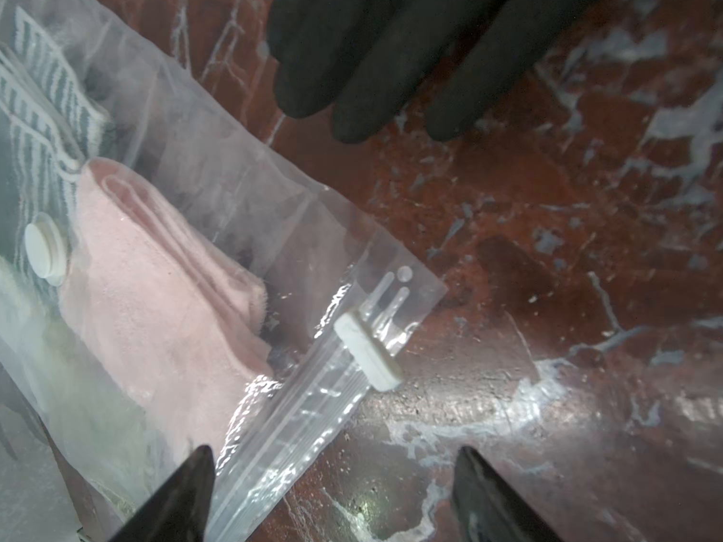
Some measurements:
whats closer to the camera point (x=67, y=535) or the black glove at (x=380, y=61) The black glove at (x=380, y=61).
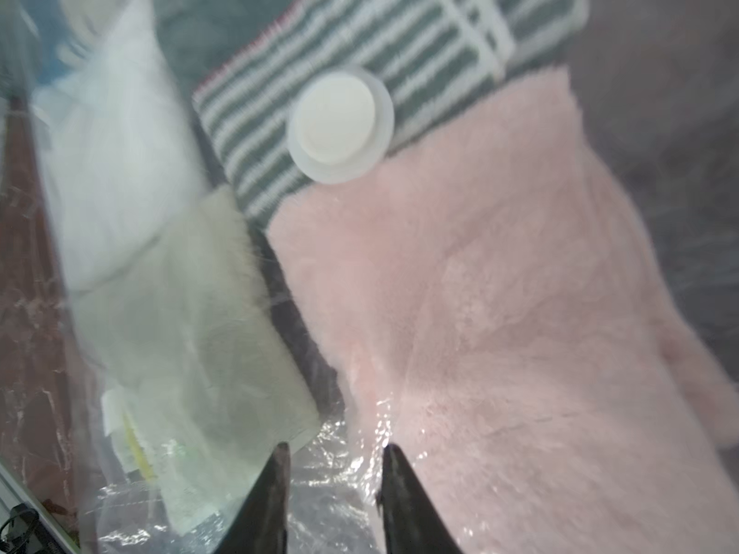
whats closer to the camera point (x=107, y=497) or point (x=397, y=142) Point (x=397, y=142).
